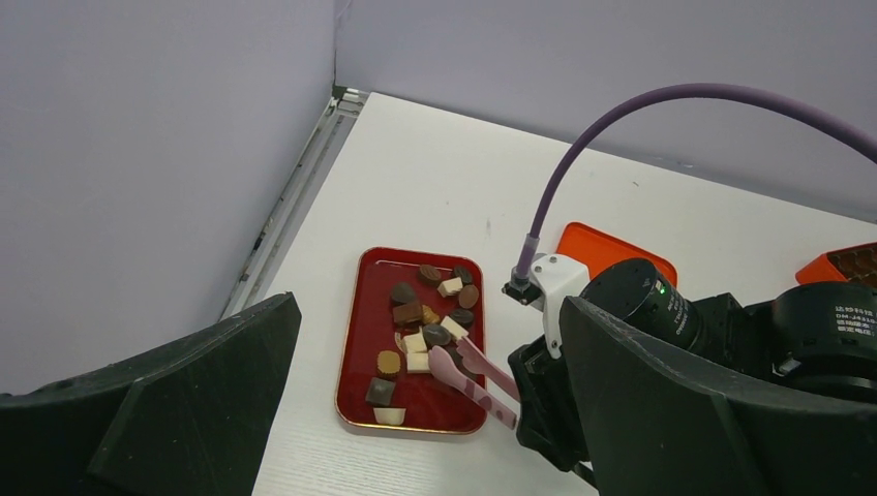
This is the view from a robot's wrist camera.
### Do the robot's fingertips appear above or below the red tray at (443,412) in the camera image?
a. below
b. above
b. above

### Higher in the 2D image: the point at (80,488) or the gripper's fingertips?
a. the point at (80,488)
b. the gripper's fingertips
b. the gripper's fingertips

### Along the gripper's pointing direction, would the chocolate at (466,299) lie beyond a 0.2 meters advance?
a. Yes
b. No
a. Yes

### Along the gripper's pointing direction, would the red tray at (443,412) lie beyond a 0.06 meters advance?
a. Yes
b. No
a. Yes

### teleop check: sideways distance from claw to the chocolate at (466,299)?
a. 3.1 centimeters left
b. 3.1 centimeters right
b. 3.1 centimeters right

